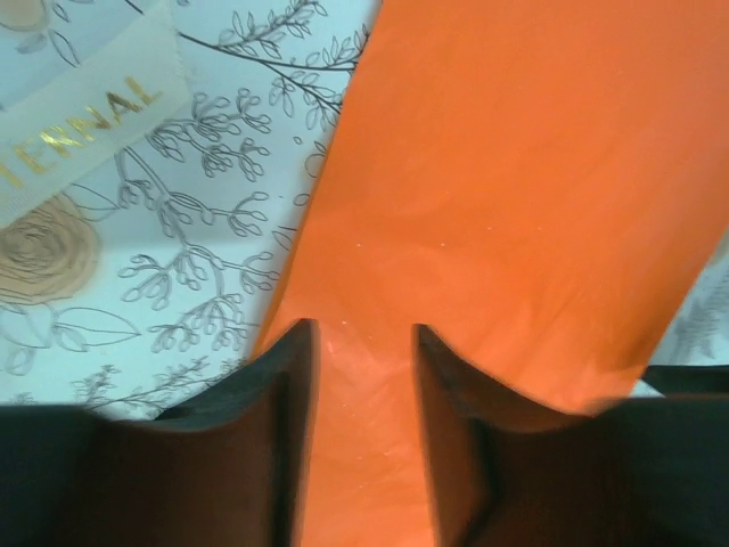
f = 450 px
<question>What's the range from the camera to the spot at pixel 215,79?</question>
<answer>141 mm.</answer>
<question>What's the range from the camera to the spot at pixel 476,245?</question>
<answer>214 mm.</answer>
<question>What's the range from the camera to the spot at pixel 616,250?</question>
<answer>266 mm.</answer>
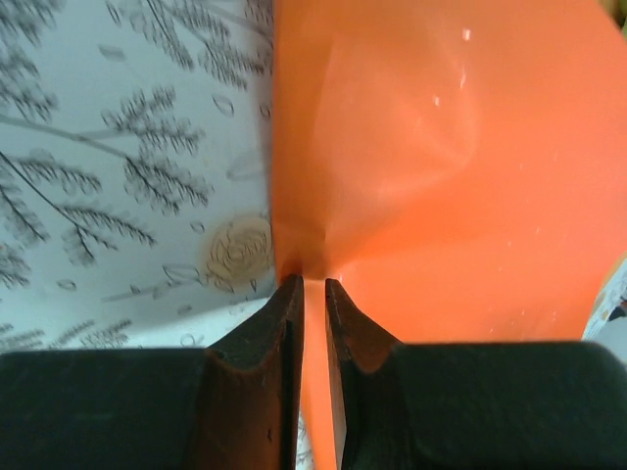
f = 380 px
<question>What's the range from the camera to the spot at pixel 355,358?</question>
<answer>72 mm.</answer>
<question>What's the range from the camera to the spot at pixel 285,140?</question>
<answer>123 mm.</answer>
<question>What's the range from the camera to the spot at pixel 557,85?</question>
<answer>200 mm.</answer>
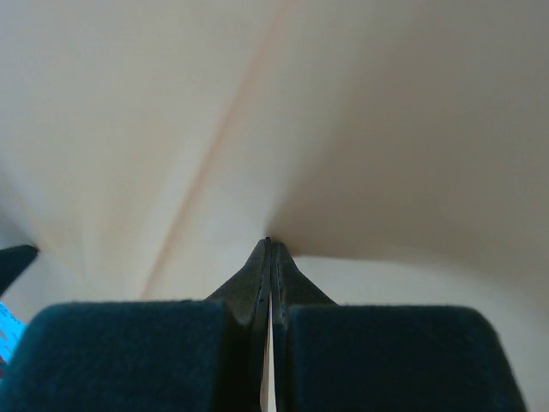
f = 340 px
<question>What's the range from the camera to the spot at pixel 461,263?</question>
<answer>117 mm.</answer>
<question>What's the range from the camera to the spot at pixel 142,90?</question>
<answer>147 mm.</answer>
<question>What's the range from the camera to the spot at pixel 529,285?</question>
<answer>109 mm.</answer>
